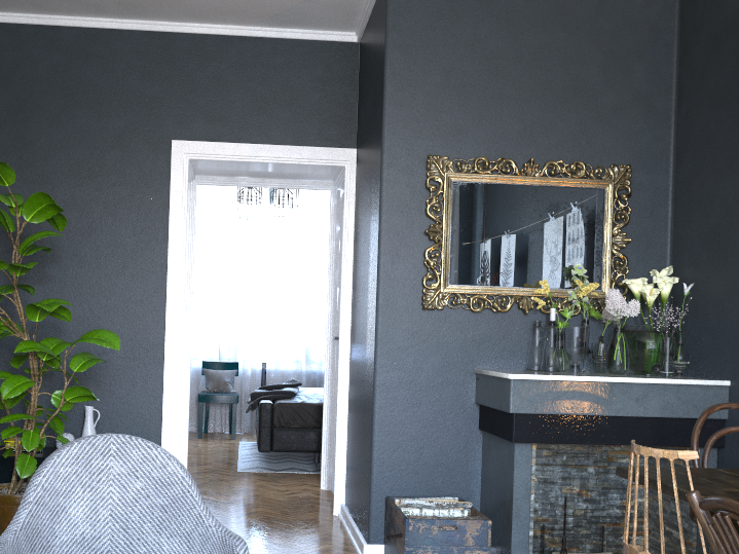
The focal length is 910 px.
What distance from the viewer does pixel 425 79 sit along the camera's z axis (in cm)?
466

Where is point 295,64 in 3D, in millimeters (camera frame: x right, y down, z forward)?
(-463, -1317, 5735)

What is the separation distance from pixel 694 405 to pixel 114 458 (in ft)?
8.87

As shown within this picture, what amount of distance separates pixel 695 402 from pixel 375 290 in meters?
1.57

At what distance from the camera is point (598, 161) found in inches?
187

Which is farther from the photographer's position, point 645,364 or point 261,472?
point 261,472

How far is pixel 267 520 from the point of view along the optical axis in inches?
209

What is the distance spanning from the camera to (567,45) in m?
4.77

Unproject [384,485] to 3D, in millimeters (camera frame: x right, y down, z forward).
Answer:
(77, 1041, 4506)

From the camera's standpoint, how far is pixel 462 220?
4621 mm

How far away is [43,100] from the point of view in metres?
5.51

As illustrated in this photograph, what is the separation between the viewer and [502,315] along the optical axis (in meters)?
4.64

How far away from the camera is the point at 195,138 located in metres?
5.62

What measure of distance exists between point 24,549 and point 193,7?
12.7ft

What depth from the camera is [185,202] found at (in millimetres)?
5579

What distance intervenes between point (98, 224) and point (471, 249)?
7.70 ft

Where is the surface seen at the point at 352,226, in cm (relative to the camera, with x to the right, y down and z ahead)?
(-11, -31, 568)

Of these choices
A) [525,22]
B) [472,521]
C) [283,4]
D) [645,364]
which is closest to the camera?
[472,521]

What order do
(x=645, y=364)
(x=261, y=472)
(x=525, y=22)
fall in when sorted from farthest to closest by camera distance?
(x=261, y=472), (x=525, y=22), (x=645, y=364)

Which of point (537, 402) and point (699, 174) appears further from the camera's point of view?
point (699, 174)

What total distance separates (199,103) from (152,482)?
3.60m

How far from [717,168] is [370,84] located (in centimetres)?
188

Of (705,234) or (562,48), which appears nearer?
(705,234)
